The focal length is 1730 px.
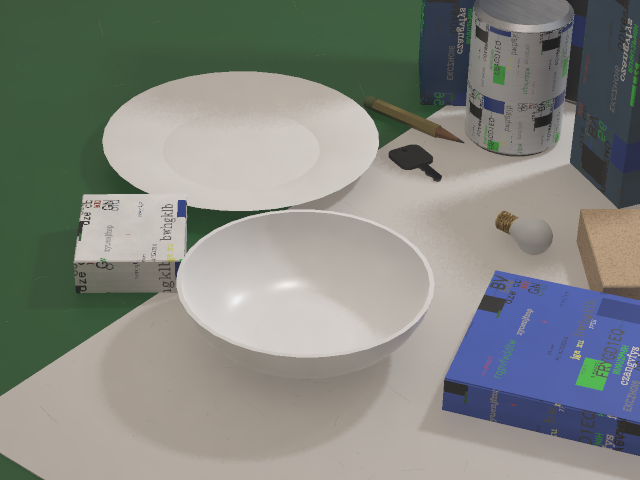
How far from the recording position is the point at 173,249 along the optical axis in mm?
1142

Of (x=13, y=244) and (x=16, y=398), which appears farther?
(x=13, y=244)

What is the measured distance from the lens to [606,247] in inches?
45.24

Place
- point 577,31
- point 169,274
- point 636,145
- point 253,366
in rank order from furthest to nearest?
point 577,31
point 636,145
point 169,274
point 253,366

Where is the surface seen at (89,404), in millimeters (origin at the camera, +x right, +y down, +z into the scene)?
(-140, 100, 1047)

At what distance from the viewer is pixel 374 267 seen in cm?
113.6

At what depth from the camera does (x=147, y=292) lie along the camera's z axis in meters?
1.14

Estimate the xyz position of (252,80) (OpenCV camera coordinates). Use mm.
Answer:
(-53, -126, 1366)

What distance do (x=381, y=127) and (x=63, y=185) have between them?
252 millimetres

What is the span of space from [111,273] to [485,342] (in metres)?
0.25

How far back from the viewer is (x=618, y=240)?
1156 millimetres

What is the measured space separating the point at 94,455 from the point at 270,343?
146 millimetres

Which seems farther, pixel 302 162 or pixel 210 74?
pixel 210 74

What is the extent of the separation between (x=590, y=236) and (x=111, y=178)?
1.160ft

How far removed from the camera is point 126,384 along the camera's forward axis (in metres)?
1.06

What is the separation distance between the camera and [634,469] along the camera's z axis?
1007mm

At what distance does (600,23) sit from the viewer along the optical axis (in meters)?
1.21
